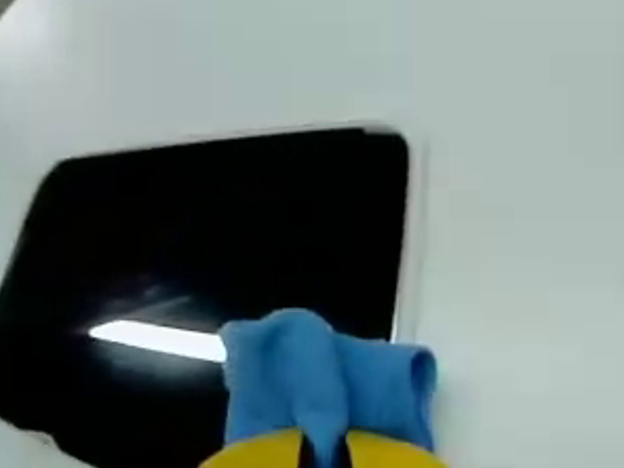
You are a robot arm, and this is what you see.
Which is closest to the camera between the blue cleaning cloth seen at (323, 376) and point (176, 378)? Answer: blue cleaning cloth seen at (323, 376)
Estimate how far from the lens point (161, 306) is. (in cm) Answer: 17.3
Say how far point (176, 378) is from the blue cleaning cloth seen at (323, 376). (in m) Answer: 0.071
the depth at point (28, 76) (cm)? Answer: 37.5
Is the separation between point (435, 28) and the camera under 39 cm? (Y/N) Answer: Y
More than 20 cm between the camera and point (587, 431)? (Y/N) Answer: N
